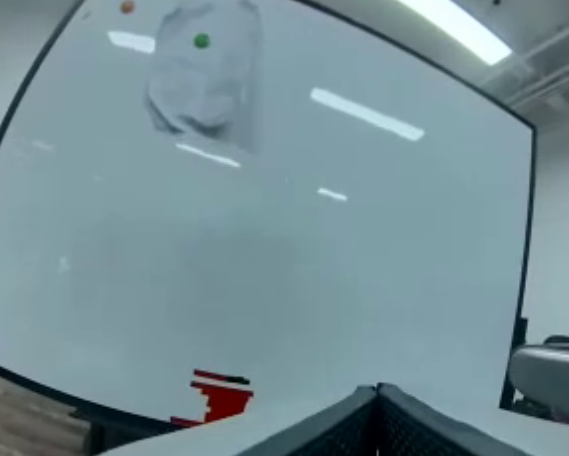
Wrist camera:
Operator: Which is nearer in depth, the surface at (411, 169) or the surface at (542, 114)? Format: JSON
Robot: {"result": "surface at (411, 169)"}
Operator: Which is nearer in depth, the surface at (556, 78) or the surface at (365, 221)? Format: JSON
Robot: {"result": "surface at (365, 221)"}
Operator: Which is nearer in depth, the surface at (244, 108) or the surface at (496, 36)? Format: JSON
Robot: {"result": "surface at (244, 108)"}
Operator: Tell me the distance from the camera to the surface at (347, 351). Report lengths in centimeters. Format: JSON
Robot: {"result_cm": 52.3}
